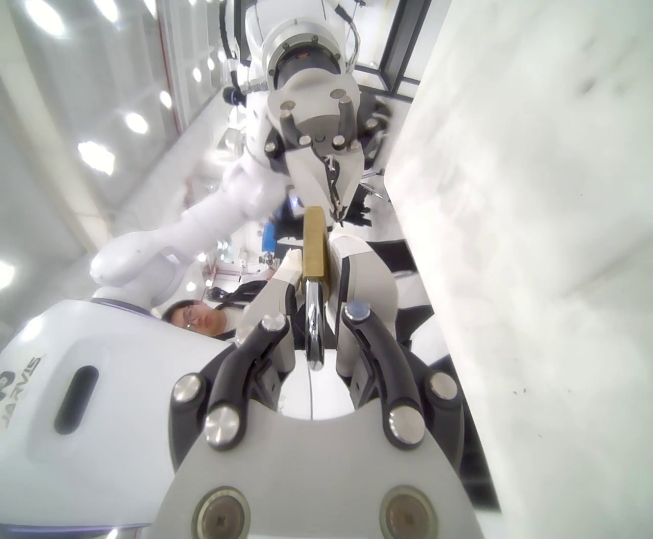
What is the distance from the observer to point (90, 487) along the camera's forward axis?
0.207 m

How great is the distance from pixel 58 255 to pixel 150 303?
14.933 feet

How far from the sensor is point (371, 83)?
1116 millimetres

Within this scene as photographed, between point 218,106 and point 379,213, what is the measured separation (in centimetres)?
502.8

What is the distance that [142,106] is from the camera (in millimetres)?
3839

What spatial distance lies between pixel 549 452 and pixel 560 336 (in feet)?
0.273

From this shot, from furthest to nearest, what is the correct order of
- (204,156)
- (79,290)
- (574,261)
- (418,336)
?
(204,156), (79,290), (418,336), (574,261)

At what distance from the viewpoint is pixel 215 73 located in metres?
4.765

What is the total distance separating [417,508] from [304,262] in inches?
3.32

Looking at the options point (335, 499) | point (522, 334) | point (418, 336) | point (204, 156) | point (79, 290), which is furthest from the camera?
point (204, 156)

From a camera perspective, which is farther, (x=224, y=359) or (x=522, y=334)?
(x=522, y=334)

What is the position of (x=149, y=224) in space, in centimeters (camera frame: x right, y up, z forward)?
(-304.4, 57.2, 417.9)

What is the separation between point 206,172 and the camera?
504.2 centimetres

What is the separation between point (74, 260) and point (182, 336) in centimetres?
489.0

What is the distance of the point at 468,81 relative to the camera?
282 millimetres

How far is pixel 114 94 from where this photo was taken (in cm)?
332.5

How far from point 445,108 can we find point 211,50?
606.7cm

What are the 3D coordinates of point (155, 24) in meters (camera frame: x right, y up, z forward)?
(-2.612, 3.590, 3.473)

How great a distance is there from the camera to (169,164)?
15.180ft

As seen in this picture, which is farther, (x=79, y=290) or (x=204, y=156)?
(x=204, y=156)

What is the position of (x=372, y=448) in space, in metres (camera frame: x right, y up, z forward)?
(0.011, -0.044, 0.055)

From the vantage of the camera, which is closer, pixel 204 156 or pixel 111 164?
pixel 111 164

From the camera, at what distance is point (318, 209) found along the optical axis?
124 mm
